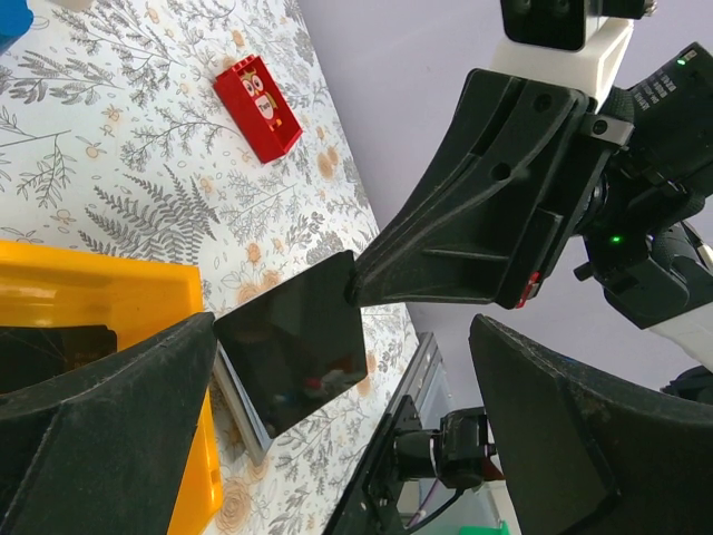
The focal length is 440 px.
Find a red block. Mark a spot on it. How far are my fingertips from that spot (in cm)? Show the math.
Where the fingertips would meet: pixel (342, 324), depth ≈ 14.9 cm
Red block: pixel (246, 88), depth ≈ 44.4 cm
Ahead = object depth - fingertip depth = 44.4 - 14.9 = 29.5 cm
Right of the fingertips ≈ -10.2 cm
Down from the fingertips ≈ -20.5 cm
Total distance = √(ahead² + right² + down²) = √(29.5² + (-10.2)² + (-20.5)²) = 37.3 cm
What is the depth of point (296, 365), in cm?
17.6
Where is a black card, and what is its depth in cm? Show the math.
Pixel: (293, 342)
Opposite edges: (241, 381), (360, 312)
Size in the image = √((360 - 241)² + (381 - 312)²) = 138 px
Physical size ≈ 5.6 cm
Distance from the camera = focal length · physical size / size in the image = 440 · 5.6 / 138 = 17.9 cm
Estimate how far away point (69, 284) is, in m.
0.226
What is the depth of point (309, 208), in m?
0.563
